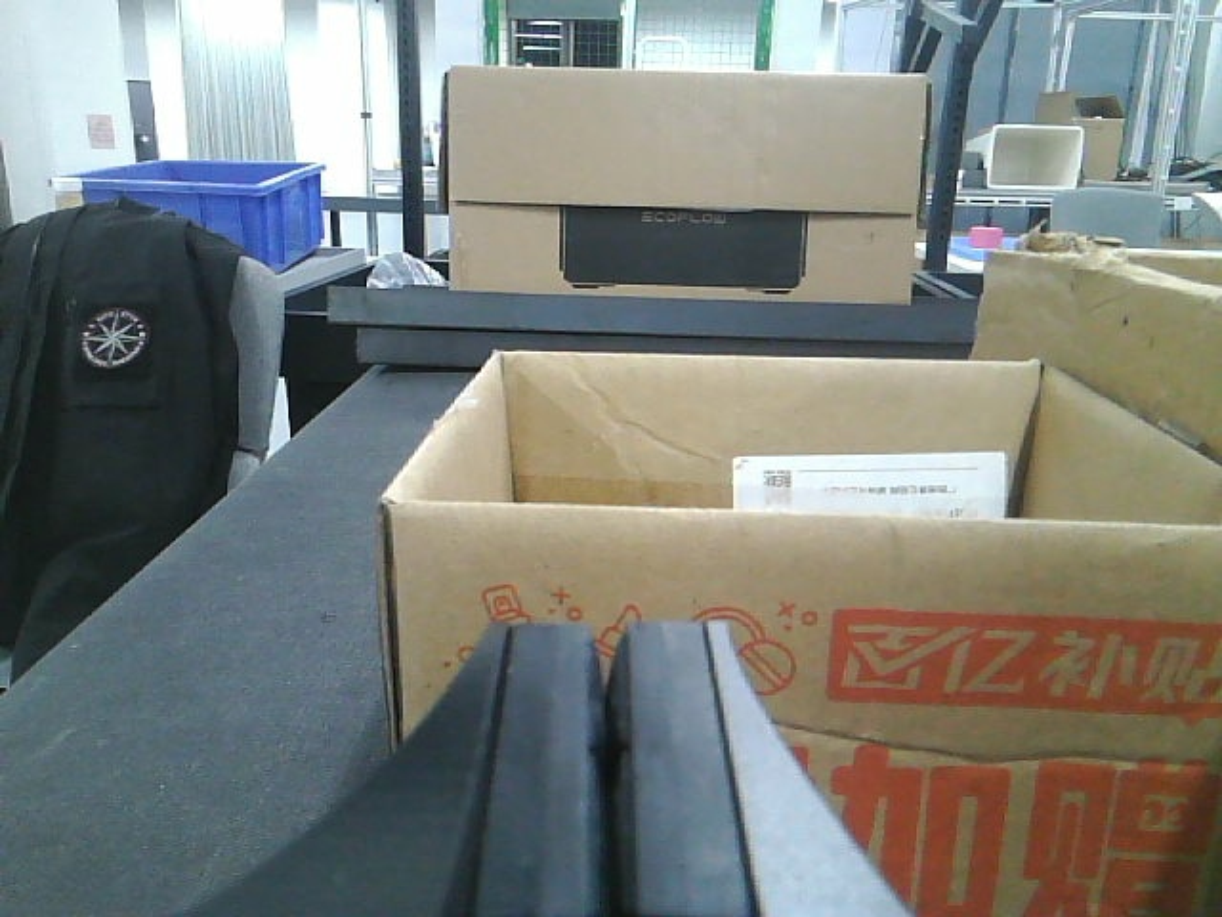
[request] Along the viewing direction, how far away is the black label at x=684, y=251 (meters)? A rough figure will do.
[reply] approximately 0.99 m
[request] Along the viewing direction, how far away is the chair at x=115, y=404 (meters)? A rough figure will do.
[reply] approximately 1.03 m
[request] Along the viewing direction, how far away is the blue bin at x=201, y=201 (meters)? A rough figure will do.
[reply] approximately 1.41 m
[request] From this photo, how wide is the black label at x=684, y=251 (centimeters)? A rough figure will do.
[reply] approximately 8 cm
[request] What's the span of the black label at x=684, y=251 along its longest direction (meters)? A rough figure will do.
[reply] approximately 0.26 m
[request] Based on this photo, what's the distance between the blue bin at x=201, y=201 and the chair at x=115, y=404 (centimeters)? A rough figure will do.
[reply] approximately 49 cm
